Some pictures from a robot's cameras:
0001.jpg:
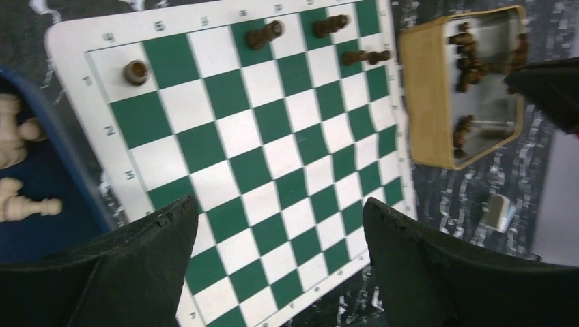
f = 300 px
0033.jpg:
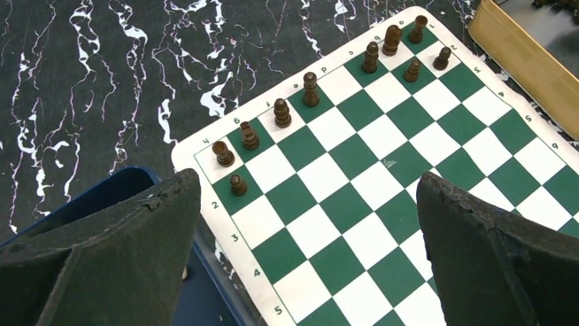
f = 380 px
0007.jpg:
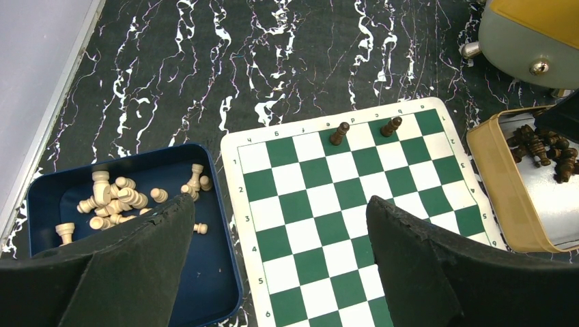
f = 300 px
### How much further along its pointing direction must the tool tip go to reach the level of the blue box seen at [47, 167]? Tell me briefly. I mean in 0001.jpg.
About 48 millimeters, forward only.

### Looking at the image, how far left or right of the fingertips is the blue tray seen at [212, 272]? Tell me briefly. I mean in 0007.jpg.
Approximately 81 millimeters to the left.

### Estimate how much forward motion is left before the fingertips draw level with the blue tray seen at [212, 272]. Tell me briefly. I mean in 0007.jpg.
41 millimeters or so.

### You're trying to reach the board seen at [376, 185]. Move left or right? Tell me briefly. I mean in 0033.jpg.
Going by the photo, right.

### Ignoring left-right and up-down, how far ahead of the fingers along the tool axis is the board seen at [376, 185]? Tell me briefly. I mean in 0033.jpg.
113 millimeters in the pointing direction.

